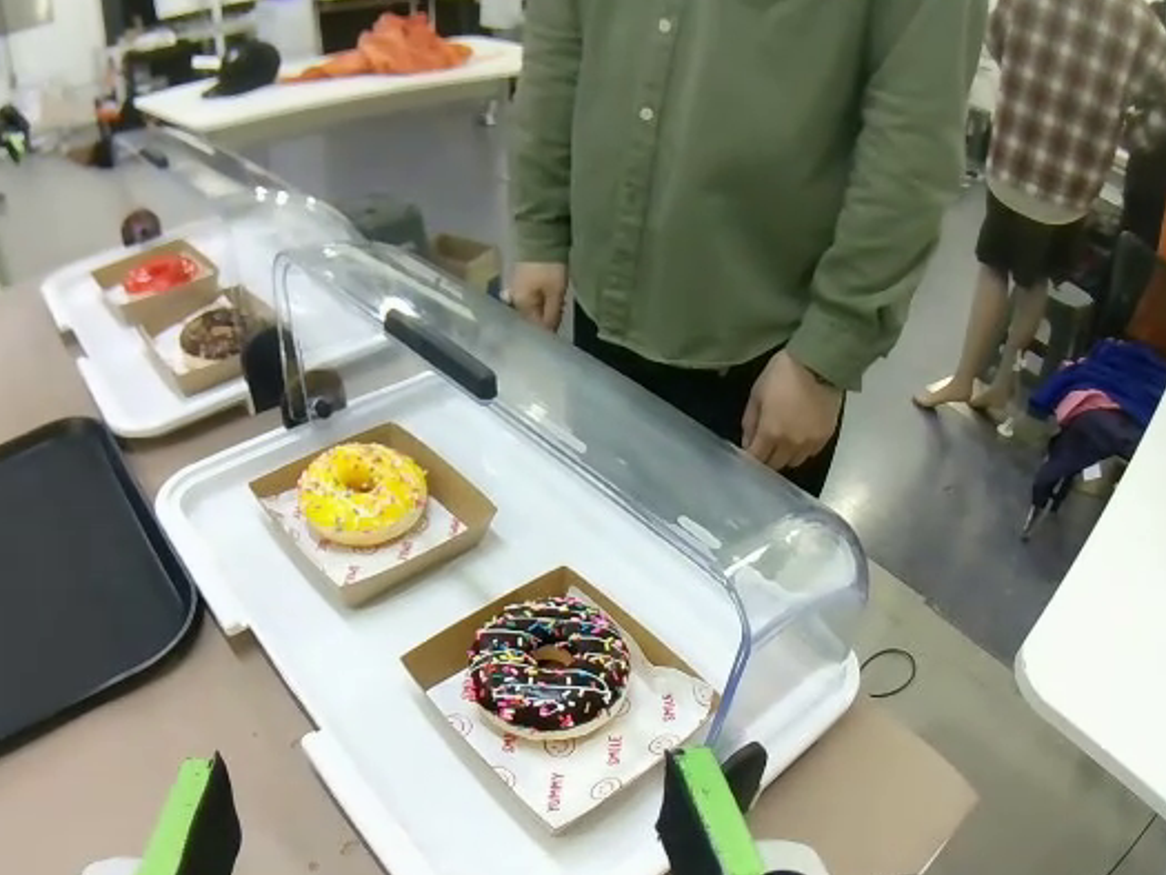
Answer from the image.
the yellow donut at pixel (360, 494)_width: 4in
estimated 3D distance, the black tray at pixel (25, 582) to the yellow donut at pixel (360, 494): 11in
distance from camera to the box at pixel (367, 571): 21in
